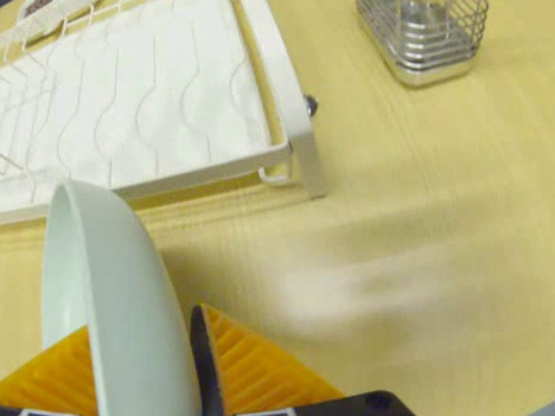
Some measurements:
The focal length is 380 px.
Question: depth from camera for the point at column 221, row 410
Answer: It's roughly 8.5cm from the lens.

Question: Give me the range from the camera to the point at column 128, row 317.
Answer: Approximately 8.9cm.

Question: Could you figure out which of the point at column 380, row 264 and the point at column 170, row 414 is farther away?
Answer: The point at column 380, row 264, I'd say.

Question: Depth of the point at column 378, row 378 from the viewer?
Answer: Roughly 20.3cm from the viewpoint.

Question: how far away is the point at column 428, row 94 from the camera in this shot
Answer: The point at column 428, row 94 sits about 25.8cm away.

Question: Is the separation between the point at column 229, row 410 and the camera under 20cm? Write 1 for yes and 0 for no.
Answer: 1

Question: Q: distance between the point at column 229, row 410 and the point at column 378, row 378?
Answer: I get 15.1cm.

